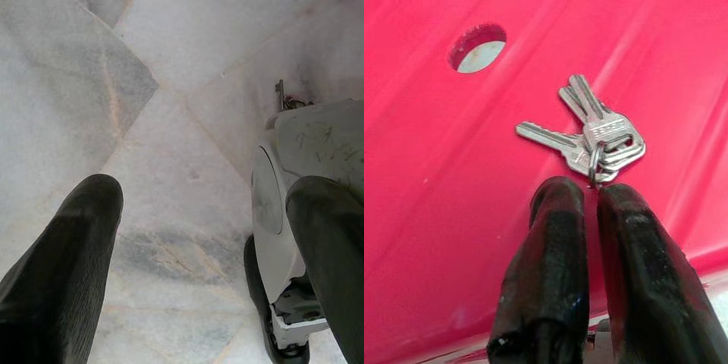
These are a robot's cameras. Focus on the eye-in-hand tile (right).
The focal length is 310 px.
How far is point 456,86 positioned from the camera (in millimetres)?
143

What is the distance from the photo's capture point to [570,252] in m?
0.06

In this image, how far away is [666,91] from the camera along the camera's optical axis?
4.63 inches

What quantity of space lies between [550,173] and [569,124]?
0.073 feet

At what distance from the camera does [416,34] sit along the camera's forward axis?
163mm

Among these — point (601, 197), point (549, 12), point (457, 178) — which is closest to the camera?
point (601, 197)

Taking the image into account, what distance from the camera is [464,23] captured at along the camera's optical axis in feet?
0.52

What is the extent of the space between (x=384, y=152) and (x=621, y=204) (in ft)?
0.35

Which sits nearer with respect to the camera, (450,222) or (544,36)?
(450,222)

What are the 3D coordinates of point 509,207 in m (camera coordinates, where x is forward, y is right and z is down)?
(0.112, -0.014, 0.009)

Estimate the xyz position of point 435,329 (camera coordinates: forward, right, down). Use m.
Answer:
(0.102, -0.036, 0.049)

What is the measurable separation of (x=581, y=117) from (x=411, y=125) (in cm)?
7.6

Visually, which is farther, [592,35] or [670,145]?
[592,35]

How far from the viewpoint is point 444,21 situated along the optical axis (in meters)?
0.16

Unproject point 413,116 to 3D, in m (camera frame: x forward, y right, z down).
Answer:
(0.141, -0.060, -0.030)

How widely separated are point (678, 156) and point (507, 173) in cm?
6.4

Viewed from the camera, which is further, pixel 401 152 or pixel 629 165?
pixel 401 152

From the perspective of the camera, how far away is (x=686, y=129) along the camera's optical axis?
10.9 centimetres

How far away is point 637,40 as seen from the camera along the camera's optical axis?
5.11 inches

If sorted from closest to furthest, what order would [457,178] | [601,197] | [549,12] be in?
[601,197], [457,178], [549,12]

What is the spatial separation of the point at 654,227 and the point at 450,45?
0.14 metres

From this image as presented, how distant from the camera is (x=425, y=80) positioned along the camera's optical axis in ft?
0.49
